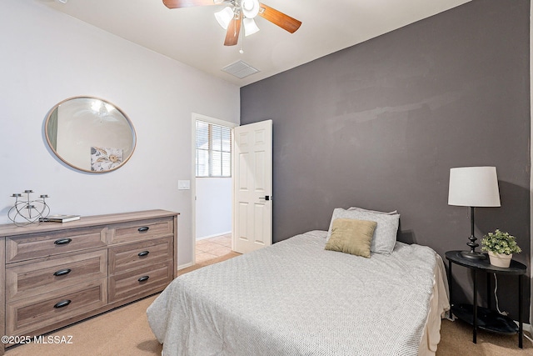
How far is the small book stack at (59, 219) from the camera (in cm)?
205.7
